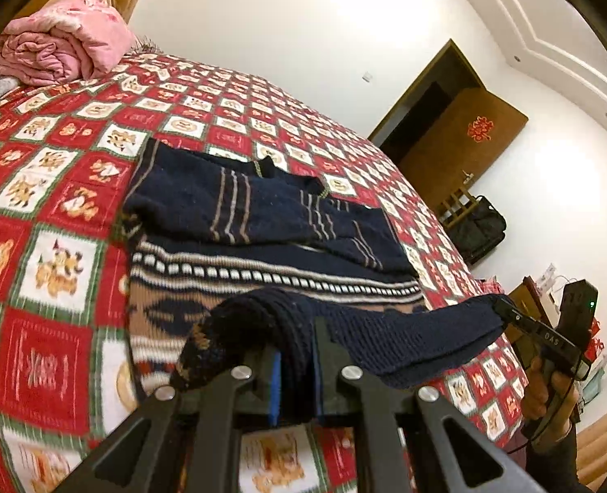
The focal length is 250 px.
The spot at (224, 345) or the spot at (147, 192), farther from camera?
spot at (147, 192)
Distance, the spot at (422, 101) to the spot at (147, 192)? I need it in mm. Just the number.
3885
Tell me: the spot at (297, 103) or the spot at (422, 101), which is nearer the camera?
spot at (297, 103)
What's the distance to the spot at (139, 390) from the camera position? I need it in mm. Just the number.
141
Determine whether the spot at (136, 382) is positioned farther from the camera than the spot at (396, 78).
Nope.
